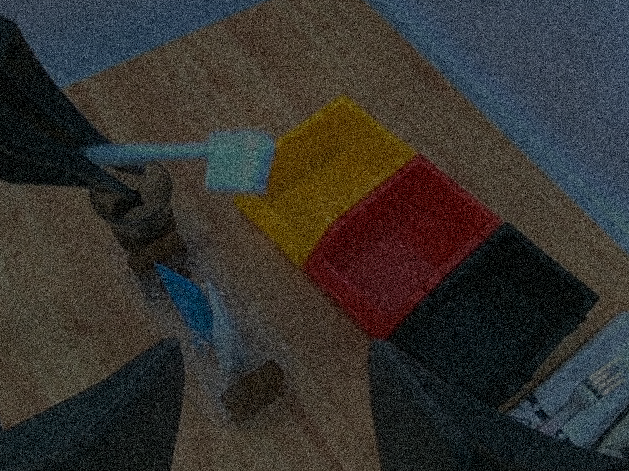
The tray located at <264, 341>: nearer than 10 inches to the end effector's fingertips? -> no
